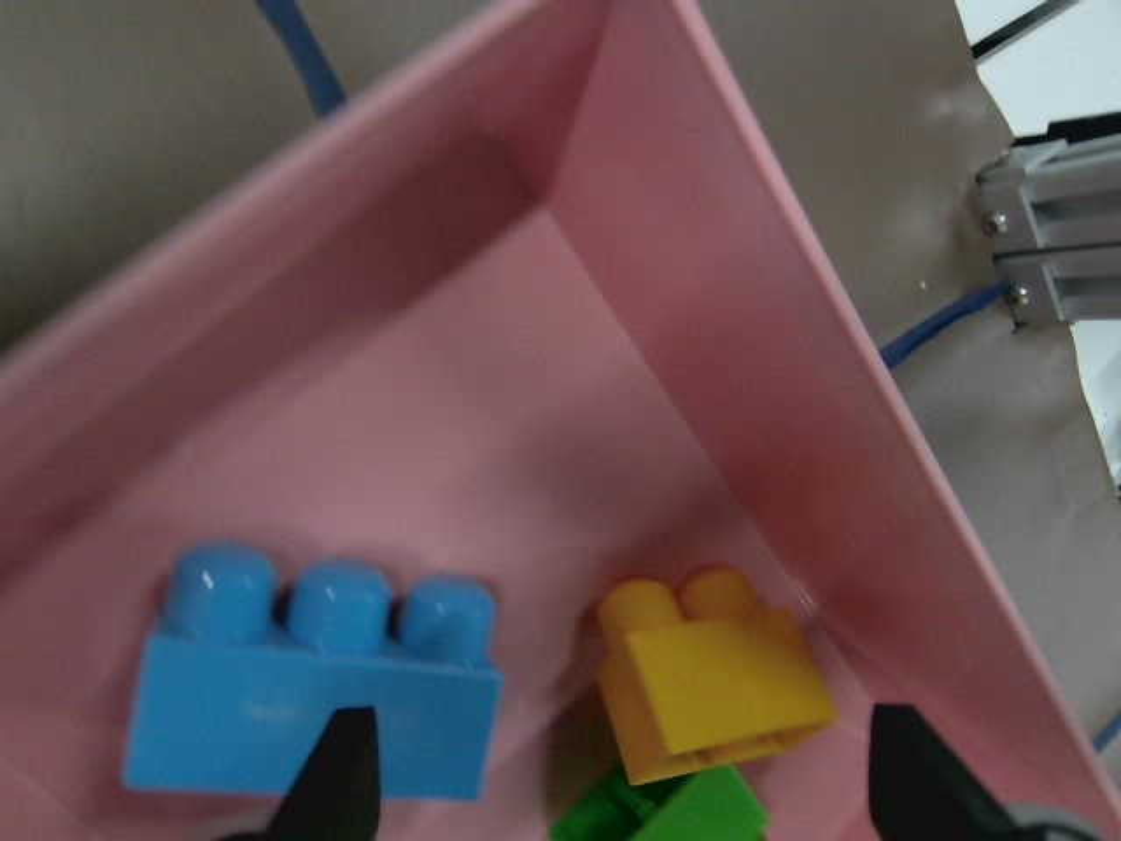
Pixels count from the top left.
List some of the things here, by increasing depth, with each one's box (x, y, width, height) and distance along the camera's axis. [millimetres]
1. blue toy block: [124, 543, 379, 258], 214 mm
2. yellow toy block: [597, 568, 238, 217], 265 mm
3. pink plastic box: [0, 0, 1121, 841], 270 mm

